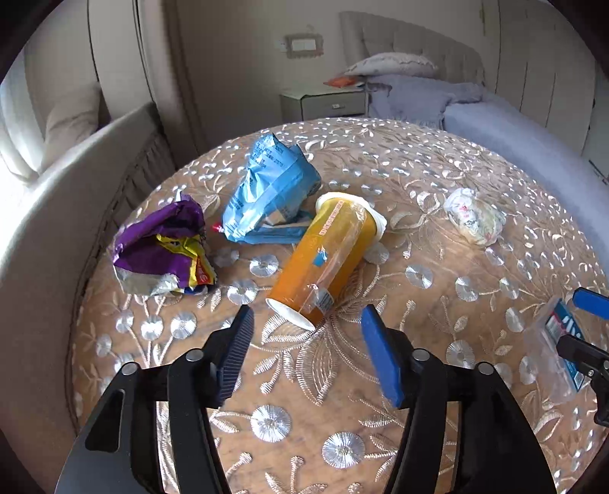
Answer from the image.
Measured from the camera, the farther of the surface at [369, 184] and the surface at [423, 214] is the surface at [369, 184].
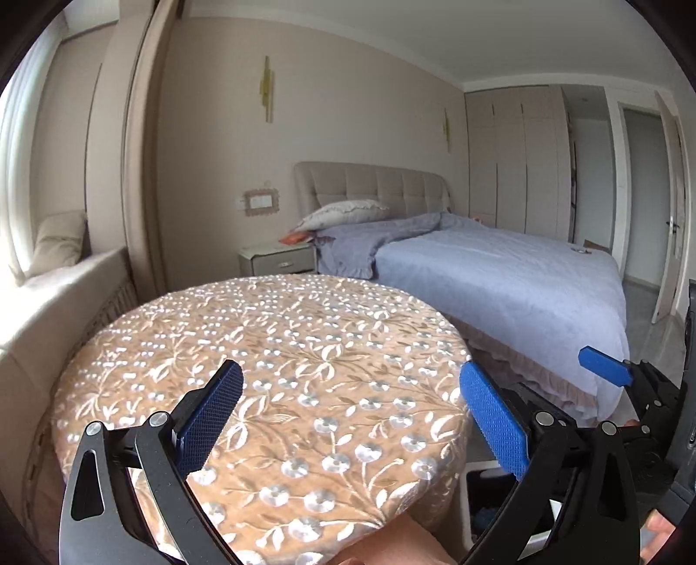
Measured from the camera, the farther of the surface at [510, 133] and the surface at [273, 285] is the surface at [510, 133].
